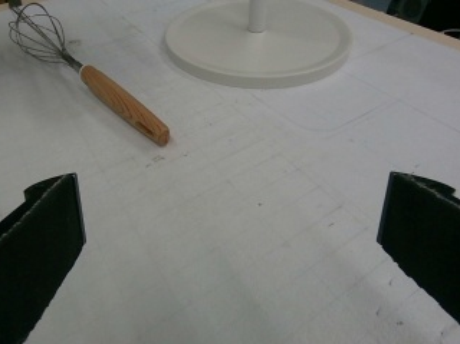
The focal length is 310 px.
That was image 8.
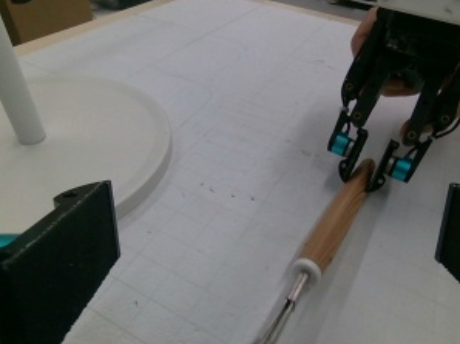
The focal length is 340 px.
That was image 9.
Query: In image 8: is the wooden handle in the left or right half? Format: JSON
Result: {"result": "left"}
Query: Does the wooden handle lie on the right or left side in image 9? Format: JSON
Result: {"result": "right"}
